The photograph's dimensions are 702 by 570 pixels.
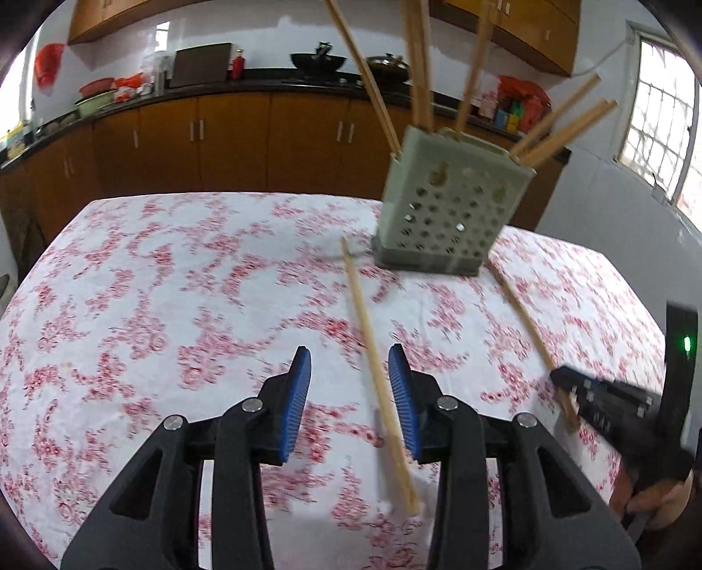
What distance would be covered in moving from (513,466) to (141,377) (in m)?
0.213

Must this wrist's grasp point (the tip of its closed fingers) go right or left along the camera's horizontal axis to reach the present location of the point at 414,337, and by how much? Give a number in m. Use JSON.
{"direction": "right", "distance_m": 0.052}

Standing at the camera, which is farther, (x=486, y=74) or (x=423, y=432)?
(x=486, y=74)

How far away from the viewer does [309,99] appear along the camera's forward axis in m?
1.045

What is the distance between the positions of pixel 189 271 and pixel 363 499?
23.4 centimetres

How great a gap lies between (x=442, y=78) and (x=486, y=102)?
1.217 ft

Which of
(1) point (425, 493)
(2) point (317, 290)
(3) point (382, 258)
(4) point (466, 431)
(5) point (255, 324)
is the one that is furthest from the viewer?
(3) point (382, 258)

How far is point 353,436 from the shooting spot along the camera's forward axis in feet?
0.485

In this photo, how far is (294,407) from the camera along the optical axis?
0.087 meters

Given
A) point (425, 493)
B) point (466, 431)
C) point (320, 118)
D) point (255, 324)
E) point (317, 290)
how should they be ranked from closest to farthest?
point (466, 431)
point (425, 493)
point (255, 324)
point (317, 290)
point (320, 118)

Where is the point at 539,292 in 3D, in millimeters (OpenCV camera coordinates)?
(255, 10, 301)

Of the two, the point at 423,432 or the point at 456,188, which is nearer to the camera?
the point at 423,432

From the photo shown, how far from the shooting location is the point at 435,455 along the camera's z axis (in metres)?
0.065

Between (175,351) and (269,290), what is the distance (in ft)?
0.312

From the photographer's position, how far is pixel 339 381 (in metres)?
0.175

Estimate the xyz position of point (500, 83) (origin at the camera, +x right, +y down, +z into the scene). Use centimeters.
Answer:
(113.0, -151.3, 136.5)

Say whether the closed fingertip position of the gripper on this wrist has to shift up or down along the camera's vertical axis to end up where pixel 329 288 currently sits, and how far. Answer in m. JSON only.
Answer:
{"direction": "up", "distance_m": 0.032}

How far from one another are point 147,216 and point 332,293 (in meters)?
0.273

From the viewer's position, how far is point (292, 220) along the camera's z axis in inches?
12.12

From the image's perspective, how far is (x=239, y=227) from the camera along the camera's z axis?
0.918ft

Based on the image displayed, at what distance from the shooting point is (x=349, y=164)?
4.291ft

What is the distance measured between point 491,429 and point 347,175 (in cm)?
142.5

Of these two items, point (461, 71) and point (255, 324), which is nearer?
point (255, 324)

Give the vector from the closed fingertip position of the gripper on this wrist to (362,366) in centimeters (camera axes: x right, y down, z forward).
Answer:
(0.9, 2.3, 5.6)

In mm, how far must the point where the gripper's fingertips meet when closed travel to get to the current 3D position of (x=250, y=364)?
82

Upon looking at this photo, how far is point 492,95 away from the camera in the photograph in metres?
1.425

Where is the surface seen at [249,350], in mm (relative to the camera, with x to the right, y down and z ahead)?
(-71, 47, 179)
